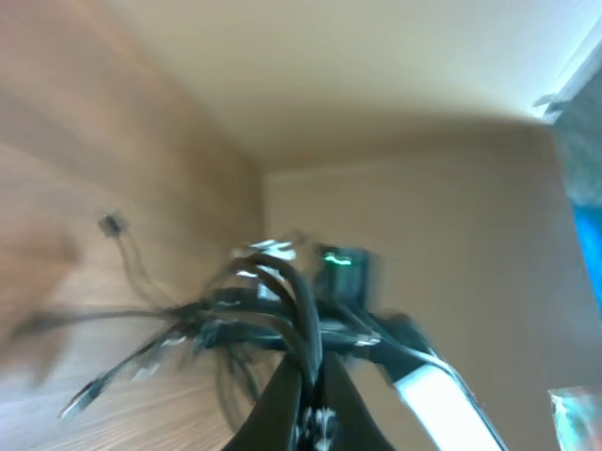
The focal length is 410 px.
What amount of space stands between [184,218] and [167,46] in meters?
0.27

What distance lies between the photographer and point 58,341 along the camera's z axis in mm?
416

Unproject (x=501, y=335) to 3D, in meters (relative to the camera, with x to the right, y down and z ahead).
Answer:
(0.482, 0.264, 0.955)

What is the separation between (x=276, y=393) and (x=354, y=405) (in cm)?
1.4

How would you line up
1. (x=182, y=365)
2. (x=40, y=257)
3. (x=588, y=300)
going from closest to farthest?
(x=40, y=257) → (x=182, y=365) → (x=588, y=300)

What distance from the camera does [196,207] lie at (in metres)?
0.75

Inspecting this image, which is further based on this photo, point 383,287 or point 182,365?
point 383,287

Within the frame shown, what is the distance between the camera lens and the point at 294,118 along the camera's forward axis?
0.88 meters

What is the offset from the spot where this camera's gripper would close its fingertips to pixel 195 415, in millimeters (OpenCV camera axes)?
(-170, 266, 550)

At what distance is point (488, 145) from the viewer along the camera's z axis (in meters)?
1.05

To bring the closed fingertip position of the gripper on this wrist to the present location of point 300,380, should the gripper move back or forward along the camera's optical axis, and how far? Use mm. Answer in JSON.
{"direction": "back", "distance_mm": 17}

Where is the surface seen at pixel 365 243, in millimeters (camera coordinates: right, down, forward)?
(171, 48, 1071)

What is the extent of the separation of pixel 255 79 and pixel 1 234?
0.49 metres

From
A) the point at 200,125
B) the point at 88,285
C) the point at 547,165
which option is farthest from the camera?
the point at 547,165

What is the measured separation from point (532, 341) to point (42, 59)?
3.493 feet

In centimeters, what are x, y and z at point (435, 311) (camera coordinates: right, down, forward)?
(33.7, 21.4, 100.0)

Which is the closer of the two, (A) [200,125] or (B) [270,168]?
(A) [200,125]

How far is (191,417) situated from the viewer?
2.089 feet

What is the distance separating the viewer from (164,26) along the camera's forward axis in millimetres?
594

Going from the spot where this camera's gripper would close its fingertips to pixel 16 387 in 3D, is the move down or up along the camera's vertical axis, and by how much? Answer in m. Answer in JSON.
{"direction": "down", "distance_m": 0.110}

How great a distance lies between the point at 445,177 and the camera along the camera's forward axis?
3.474ft

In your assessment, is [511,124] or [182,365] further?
[511,124]

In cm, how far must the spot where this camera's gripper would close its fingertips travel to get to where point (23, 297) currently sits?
39.1

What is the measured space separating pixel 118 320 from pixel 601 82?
298.9 cm

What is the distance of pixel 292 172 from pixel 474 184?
1.600ft

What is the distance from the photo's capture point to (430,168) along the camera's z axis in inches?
42.14

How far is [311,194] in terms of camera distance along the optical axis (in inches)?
44.39
